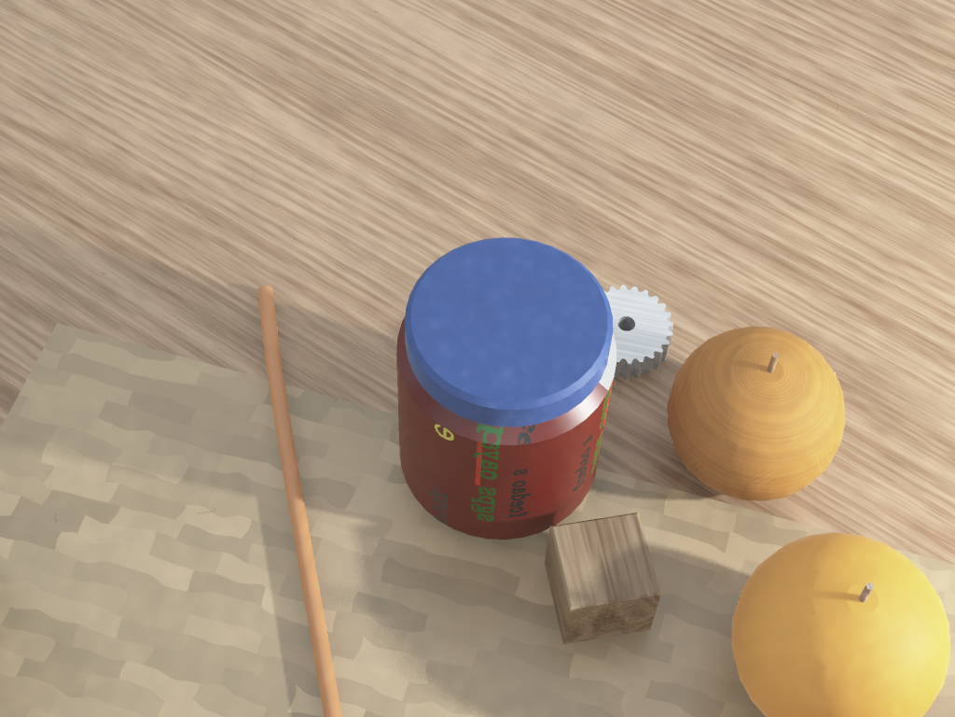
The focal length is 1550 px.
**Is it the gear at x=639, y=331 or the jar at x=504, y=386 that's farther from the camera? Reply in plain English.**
I think the gear.

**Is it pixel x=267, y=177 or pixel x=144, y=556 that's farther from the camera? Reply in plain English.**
I think pixel x=267, y=177.

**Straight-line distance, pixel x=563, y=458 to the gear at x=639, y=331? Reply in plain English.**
Roughly 4.1 inches.

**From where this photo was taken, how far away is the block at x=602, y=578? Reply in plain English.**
Approximately 21.5 inches.

